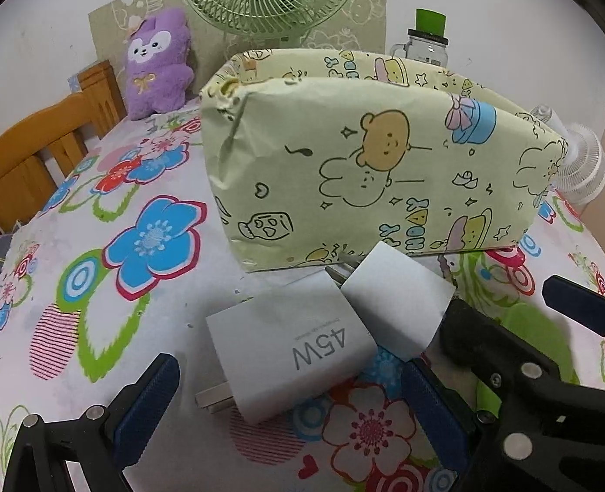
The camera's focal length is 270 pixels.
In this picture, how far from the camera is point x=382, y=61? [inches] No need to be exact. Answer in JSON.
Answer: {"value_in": 7}
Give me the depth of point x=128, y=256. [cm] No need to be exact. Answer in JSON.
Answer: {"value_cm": 16}
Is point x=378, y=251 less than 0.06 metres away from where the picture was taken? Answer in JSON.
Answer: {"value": false}
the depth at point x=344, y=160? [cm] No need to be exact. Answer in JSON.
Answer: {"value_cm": 9}
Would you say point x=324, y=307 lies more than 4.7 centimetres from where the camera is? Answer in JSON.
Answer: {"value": true}
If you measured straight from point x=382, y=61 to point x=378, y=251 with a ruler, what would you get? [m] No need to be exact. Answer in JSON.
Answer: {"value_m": 0.18}
